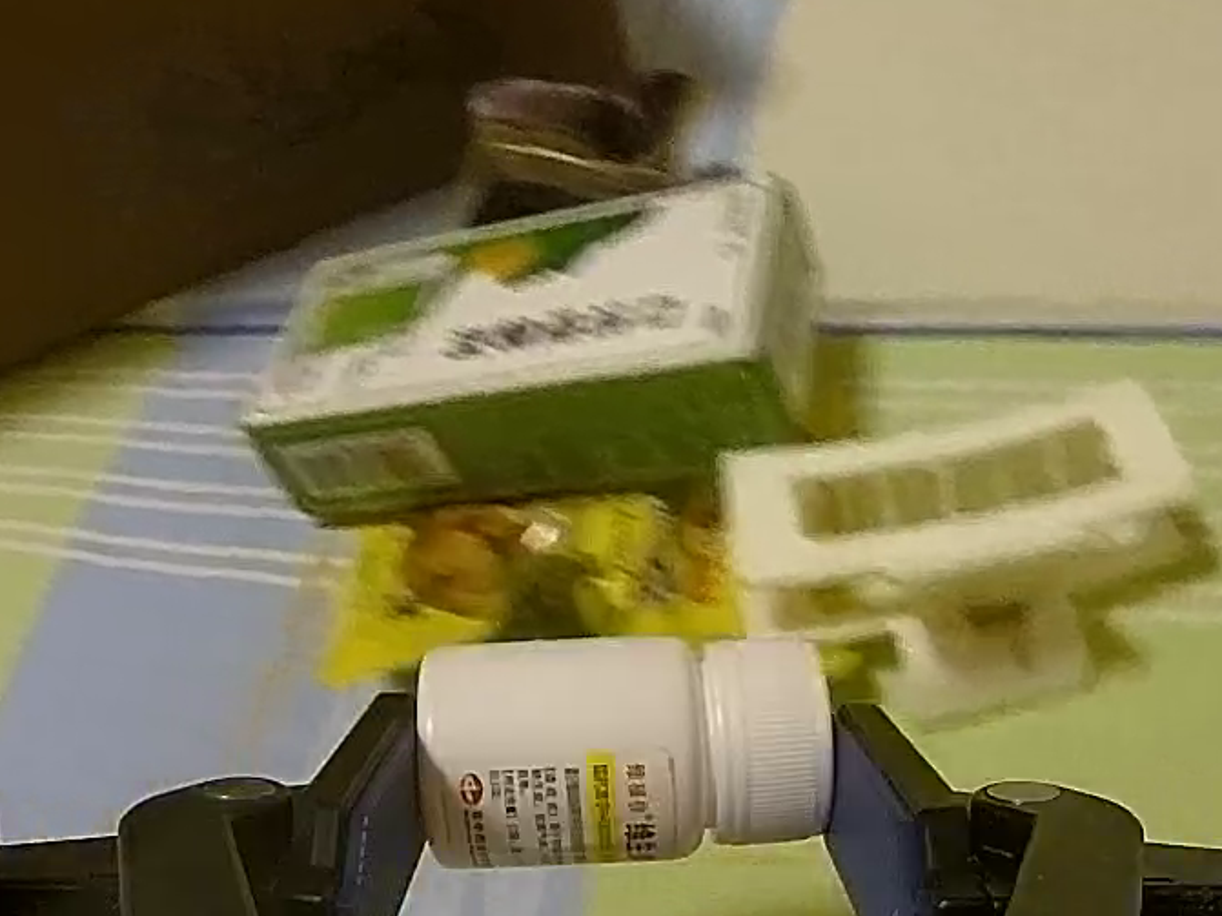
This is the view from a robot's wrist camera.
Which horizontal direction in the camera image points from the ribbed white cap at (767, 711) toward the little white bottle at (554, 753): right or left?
Left
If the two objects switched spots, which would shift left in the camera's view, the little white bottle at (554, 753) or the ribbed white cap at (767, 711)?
The ribbed white cap
